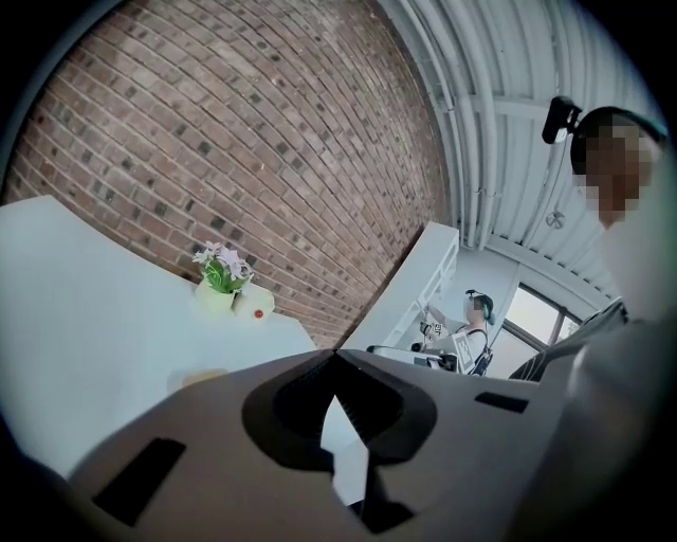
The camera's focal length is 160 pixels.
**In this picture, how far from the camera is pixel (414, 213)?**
112.0 cm.

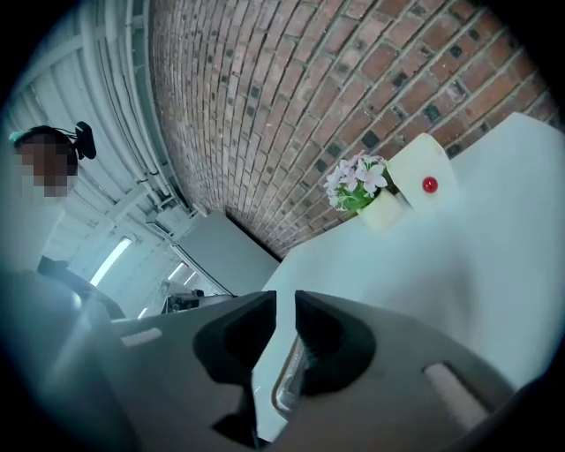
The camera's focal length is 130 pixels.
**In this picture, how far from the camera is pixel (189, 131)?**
68.7 cm.

